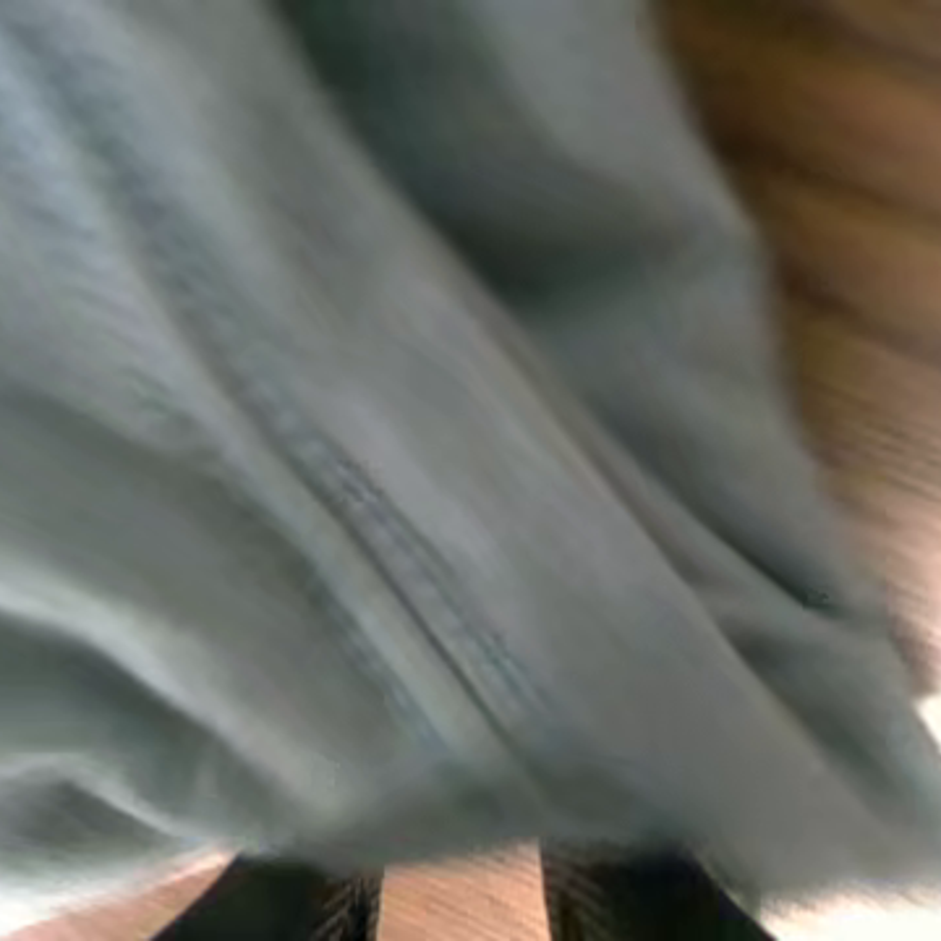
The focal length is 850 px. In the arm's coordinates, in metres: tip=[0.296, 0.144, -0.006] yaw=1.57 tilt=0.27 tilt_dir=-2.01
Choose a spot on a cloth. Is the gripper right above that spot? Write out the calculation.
Cloth: at (233, 511)
Spot straight below the gripper: (458, 779)
Error right in the picture ≈ -0.018 m
Error up in the picture ≈ 0.035 m
Picture right, in the arm's axes = (cos(yaw), sin(yaw)) = (cos(1.57), sin(1.57)) = (0.001, 1.000)
Picture up, in the arm's axes = (-sin(yaw), cos(yaw)) = (-1.000, 0.001)
Move = error right × picture right + error up × picture up = -0.018 × (0.001, 1.000) + 0.035 × (-1.000, 0.001) = (-0.035, -0.018) m
Target = tip + move = (0.296, 0.144) + (-0.035, -0.018) = (0.261, 0.126) m
Length of the move = √((-0.035)² + (-0.018)²) = 0.039 m
Lined up (within 0.02 m)? 0.039 ≥ 0.02, so no
